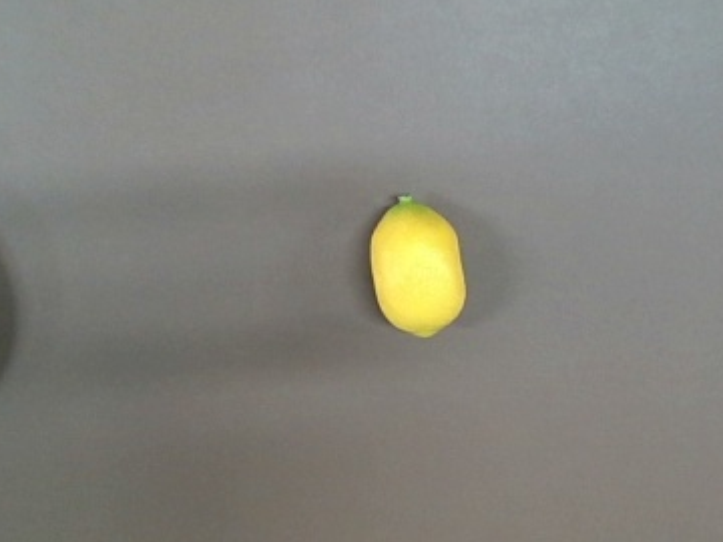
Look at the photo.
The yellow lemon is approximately 5.3 cm in width.
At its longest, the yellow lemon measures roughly 8.8 cm.
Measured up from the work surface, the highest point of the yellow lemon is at 5.4 cm.
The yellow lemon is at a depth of 48.3 cm.
